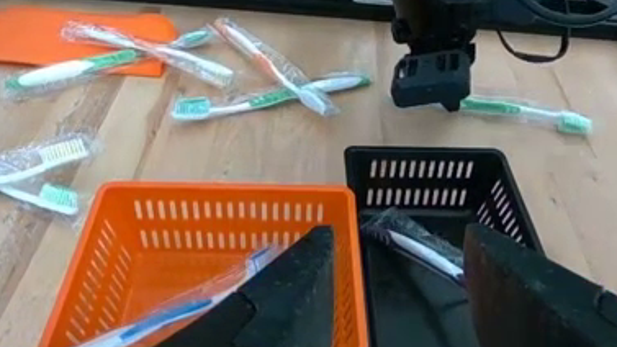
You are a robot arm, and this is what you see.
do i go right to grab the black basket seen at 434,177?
yes
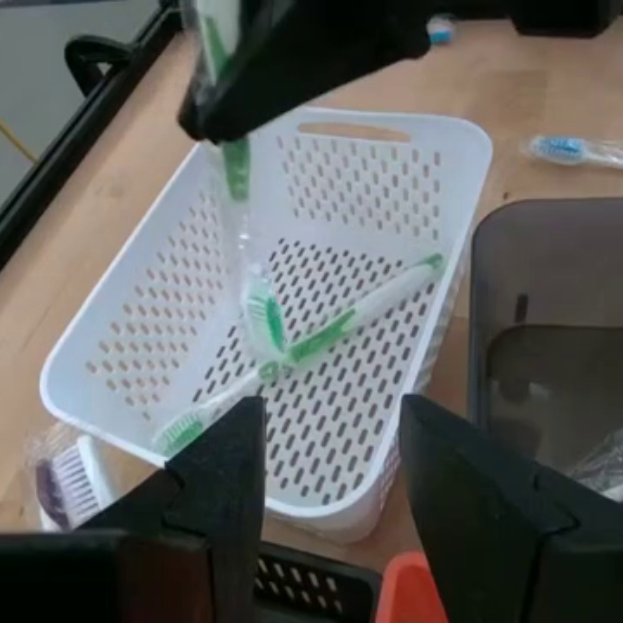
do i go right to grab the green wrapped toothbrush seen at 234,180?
no
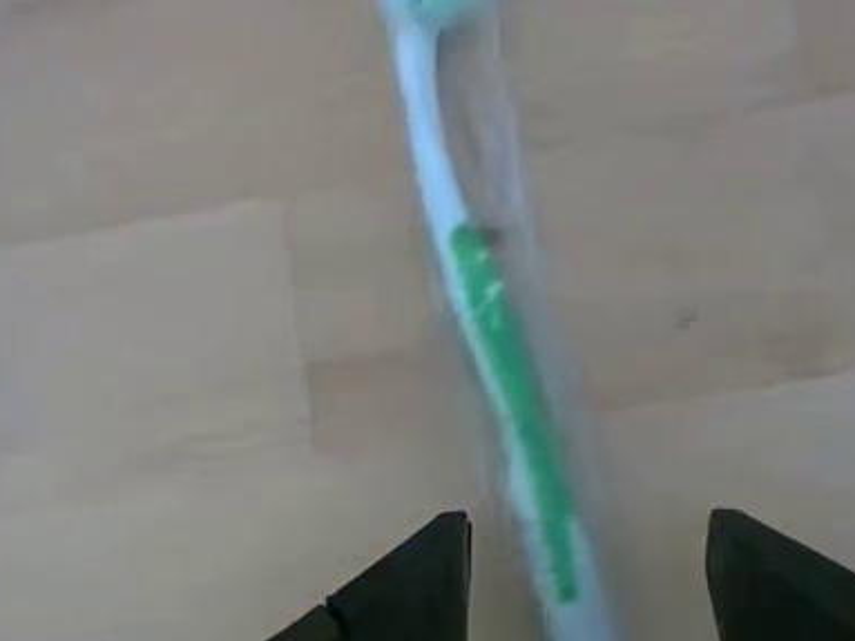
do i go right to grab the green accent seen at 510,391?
no
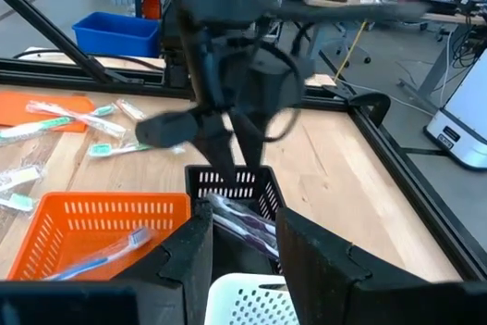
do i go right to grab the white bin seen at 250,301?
yes
